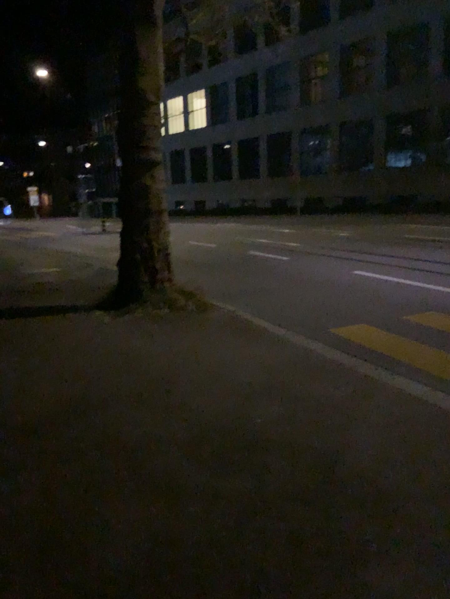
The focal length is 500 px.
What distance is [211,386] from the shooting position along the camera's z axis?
420cm

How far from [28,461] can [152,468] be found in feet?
2.51

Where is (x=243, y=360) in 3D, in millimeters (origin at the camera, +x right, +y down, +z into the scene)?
(190, 651, 4840)

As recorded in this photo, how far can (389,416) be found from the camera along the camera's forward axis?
11.8 ft

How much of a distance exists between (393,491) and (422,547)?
44 centimetres

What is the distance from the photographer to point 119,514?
2.46m

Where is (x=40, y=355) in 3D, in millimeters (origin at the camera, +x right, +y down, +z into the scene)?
(-1823, 622, 4969)

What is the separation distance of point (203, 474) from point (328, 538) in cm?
80

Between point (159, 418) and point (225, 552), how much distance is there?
1.46m

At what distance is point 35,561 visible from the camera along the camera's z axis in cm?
214

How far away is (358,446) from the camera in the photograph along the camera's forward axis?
10.3ft

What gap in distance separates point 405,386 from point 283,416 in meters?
1.24

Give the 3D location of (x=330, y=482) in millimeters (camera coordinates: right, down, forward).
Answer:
(584, 1039, 2754)

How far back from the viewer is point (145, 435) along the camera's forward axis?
10.8ft

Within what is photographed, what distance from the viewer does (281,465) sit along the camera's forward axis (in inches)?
115

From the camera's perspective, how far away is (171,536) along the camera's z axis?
7.57 feet

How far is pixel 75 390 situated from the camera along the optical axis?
409 centimetres
